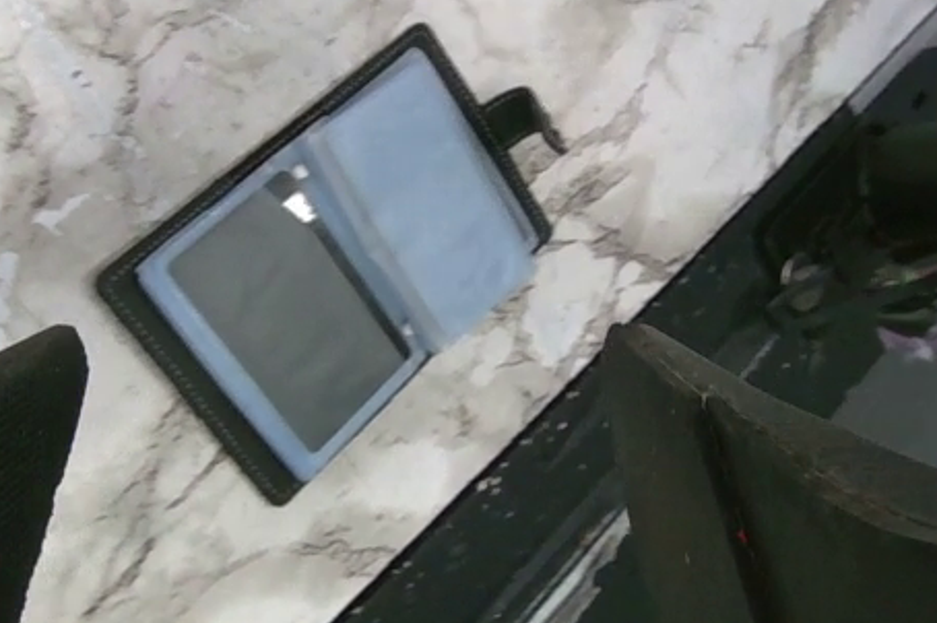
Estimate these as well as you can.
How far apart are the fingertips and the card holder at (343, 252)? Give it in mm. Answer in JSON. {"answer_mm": 168}
